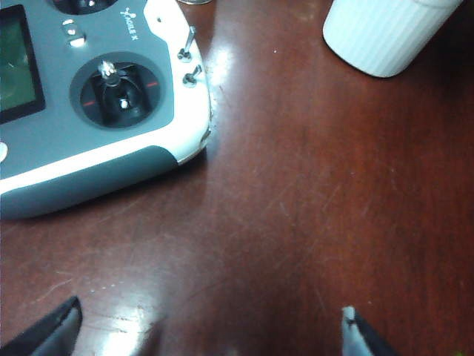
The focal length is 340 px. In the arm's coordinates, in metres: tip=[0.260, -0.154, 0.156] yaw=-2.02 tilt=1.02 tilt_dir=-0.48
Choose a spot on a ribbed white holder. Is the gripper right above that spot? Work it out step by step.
Ribbed white holder: at (389, 33)
Where the gripper would land: (214, 343)
Gap right in the image ≈ 0.123 m
Gap up in the image ≈ 0.215 m
Image right, in the arm's axes = (cos(yaw), sin(yaw)) = (cos(-2.02), sin(-2.02)) = (-0.434, -0.901)
Image up, in the arm's axes = (-sin(yaw), cos(yaw)) = (0.901, -0.434)
Move = gap right * image right + gap up * image up = 0.123 * (-0.434, -0.901) + 0.215 * (0.901, -0.434) = (0.140, -0.204) m
Target = tip + move = (0.260, -0.154) + (0.140, -0.204) = (0.400, -0.358) m
Length of the move = sqrt(0.140^2 + (-0.204)^2) = 0.247 m
Lined up (within 0.02 m)? 0.247 >= 0.02, so no
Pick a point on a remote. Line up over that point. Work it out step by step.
Remote: at (97, 97)
Where the gripper would land: (214, 343)
Gap right in the image ≈ -0.074 m
Gap up in the image ≈ 0.123 m
Image right, in the arm's axes = (cos(yaw), sin(yaw)) = (cos(-2.02), sin(-2.02)) = (-0.434, -0.901)
Image up, in the arm's axes = (-sin(yaw), cos(yaw)) = (0.901, -0.434)
Move = gap right * image right + gap up * image up = -0.074 * (-0.434, -0.901) + 0.123 * (0.901, -0.434) = (0.143, 0.013) m
Target = tip + move = (0.260, -0.154) + (0.143, 0.013) = (0.403, -0.141) m
Length of the move = sqrt(0.143^2 + 0.013^2) = 0.144 m
Already lined up (within 0.02 m)? 0.144 >= 0.02, so no
